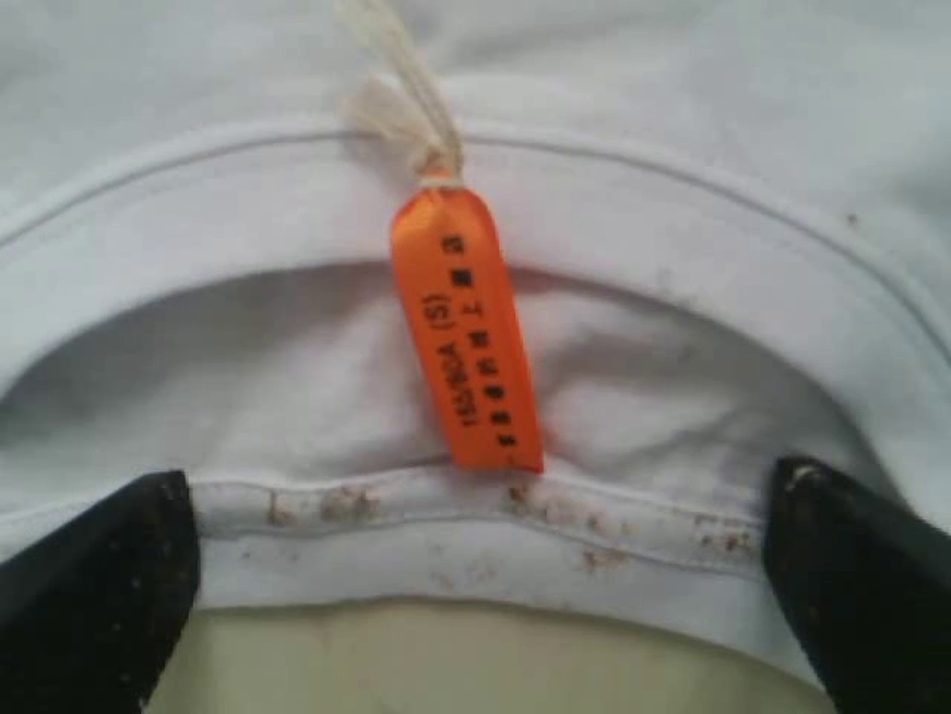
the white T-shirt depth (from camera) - 10.2 cm
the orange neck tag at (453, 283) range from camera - 9.7 cm
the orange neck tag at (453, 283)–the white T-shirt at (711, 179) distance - 3.9 cm
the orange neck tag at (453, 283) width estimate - 1.5 cm
